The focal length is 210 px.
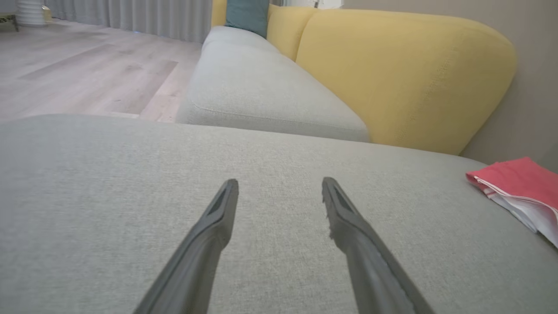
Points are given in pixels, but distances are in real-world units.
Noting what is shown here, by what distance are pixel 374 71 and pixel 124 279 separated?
32.80 inches

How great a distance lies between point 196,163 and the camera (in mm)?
257

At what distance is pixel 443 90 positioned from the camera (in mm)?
541

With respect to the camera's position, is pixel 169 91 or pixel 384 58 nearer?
pixel 384 58

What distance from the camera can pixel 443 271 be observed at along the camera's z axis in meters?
0.202

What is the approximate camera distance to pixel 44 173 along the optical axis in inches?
7.84

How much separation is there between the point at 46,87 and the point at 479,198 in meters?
1.823

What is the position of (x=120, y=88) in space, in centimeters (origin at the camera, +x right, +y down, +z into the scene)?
(-96.7, -47.8, 127.0)

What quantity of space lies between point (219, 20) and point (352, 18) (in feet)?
6.379

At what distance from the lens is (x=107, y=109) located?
103.3cm

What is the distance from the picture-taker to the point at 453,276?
0.200 meters

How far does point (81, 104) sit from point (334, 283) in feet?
4.586

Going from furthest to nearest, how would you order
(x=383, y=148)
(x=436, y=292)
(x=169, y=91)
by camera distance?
(x=169, y=91) > (x=383, y=148) > (x=436, y=292)

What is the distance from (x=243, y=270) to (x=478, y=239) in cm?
28.5

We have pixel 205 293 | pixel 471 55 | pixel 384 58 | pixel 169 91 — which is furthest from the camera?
pixel 169 91

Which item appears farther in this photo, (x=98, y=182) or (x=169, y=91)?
(x=169, y=91)

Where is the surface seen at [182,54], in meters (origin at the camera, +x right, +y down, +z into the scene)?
(-1.052, -1.231, 2.303)

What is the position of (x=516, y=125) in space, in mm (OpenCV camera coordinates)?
(691, -118, 581)

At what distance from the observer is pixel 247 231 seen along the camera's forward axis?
0.192 m

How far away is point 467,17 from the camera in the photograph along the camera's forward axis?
0.715 metres

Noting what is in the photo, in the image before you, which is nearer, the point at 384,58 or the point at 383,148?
the point at 383,148

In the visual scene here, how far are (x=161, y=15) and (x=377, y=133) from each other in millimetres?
3440

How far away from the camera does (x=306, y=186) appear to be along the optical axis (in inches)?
10.28
